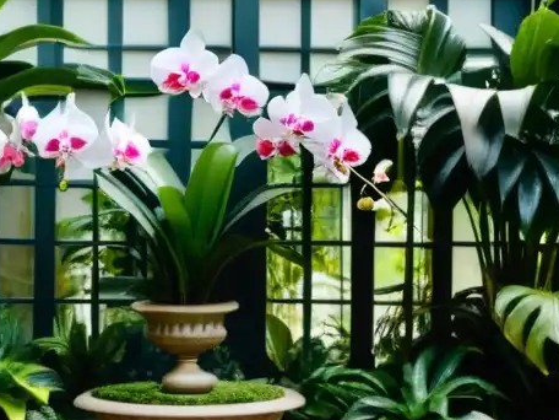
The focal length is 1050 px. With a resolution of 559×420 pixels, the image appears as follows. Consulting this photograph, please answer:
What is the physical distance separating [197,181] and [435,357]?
1.08 meters

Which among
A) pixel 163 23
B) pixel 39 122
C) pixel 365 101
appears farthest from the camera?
pixel 163 23

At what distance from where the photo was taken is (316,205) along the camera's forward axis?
4.48 metres

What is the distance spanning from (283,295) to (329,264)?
23cm

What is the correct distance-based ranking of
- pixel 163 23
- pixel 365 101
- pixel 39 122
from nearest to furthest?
1. pixel 39 122
2. pixel 365 101
3. pixel 163 23

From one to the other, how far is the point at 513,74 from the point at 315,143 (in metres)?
0.72

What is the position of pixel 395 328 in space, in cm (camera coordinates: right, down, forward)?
(49, 50, 442)

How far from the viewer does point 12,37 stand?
3380 millimetres

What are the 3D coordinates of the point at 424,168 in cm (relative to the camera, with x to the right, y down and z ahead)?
(50, -14, 368)

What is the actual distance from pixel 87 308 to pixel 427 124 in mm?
1692

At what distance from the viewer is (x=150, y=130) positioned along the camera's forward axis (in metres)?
4.54

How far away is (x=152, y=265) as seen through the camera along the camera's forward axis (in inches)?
146

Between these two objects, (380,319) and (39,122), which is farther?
(380,319)

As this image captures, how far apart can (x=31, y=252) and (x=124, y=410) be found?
1266 mm

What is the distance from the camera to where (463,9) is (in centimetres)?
462

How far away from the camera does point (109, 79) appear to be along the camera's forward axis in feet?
12.6

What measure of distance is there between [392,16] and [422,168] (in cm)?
58

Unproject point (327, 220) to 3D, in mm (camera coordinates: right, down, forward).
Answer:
(204, 46, 4476)

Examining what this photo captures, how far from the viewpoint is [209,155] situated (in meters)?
3.59

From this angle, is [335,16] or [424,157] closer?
[424,157]

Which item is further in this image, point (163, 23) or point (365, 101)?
point (163, 23)

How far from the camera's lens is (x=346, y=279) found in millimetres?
4442

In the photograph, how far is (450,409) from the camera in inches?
153
